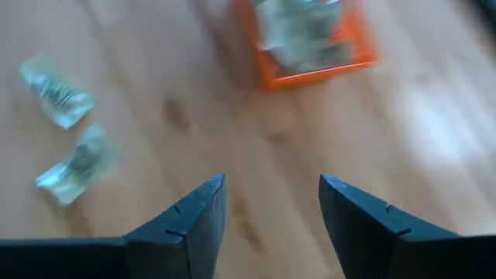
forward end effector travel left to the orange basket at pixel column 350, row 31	179 mm
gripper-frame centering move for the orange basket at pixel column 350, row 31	89 mm right and 70 mm up
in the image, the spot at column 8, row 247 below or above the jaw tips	below
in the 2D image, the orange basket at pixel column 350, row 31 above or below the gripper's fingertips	above
